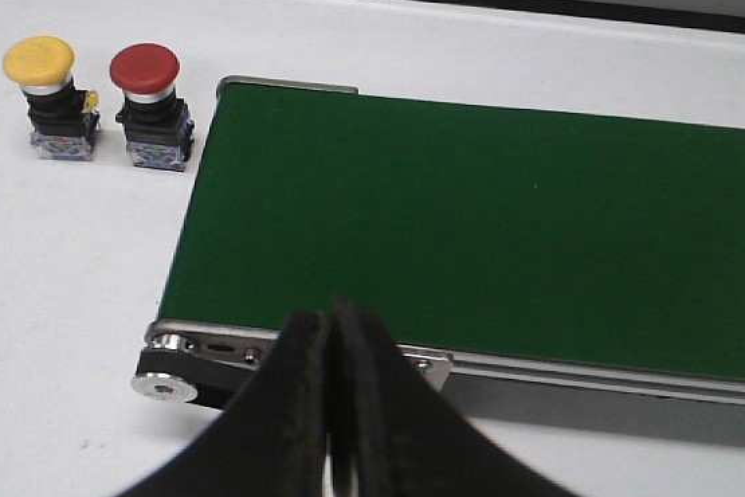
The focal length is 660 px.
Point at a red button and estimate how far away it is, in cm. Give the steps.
Location: (145, 69)
Edge pixels: (110, 68), (179, 68)
Span in pixels = 179 - 110 = 69 px
Real span ≈ 3.7 cm
Depth = focal length × real span / span in pixels = 660 × 3.7 / 69 = 35.4 cm
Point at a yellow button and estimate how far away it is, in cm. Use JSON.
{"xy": [38, 59], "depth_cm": 37.1}
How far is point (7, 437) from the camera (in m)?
0.318
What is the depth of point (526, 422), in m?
0.332
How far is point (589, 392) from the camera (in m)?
0.343
